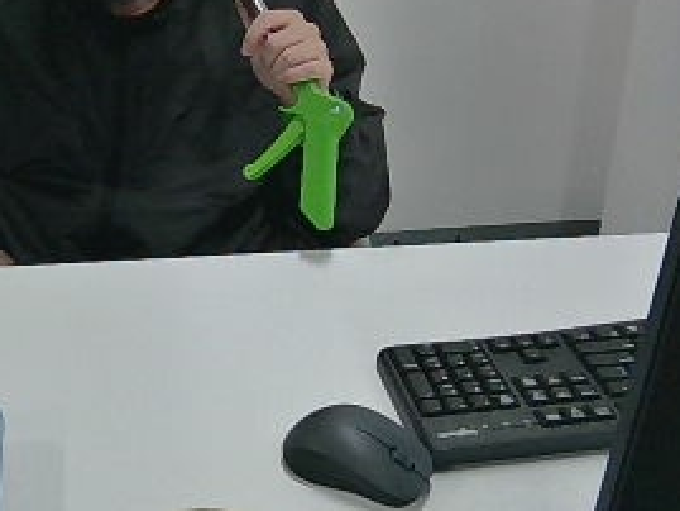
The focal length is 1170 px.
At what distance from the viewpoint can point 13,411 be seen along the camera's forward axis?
876 millimetres

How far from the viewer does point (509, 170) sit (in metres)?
2.526

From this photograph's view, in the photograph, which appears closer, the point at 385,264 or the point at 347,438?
the point at 347,438

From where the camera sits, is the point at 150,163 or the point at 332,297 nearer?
the point at 332,297

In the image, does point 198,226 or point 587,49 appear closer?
point 198,226

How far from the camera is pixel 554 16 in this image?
2.379 m

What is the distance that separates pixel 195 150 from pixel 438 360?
50.5cm

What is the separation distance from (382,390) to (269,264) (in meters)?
0.219

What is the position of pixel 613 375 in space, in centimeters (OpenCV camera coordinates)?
(20.9, 9.3, 92.0)

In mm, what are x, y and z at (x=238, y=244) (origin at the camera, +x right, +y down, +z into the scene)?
(-116, -13, 1331)

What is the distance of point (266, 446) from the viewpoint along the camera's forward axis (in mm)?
854

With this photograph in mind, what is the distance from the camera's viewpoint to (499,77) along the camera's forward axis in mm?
2420

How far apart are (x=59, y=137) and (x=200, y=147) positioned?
0.527ft

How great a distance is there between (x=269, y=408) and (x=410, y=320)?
177 millimetres

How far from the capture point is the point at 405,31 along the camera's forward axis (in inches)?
91.90

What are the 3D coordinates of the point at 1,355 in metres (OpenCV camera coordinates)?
(-0.278, 0.082, 0.941)

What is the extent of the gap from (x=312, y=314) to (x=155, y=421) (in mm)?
199

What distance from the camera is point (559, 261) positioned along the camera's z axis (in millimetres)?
1113

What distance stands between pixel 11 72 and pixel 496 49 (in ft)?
4.281

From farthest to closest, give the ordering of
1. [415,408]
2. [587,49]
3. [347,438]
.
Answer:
1. [587,49]
2. [415,408]
3. [347,438]

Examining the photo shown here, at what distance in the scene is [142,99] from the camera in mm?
1308

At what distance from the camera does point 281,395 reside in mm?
909

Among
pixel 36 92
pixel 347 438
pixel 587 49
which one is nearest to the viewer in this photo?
pixel 347 438
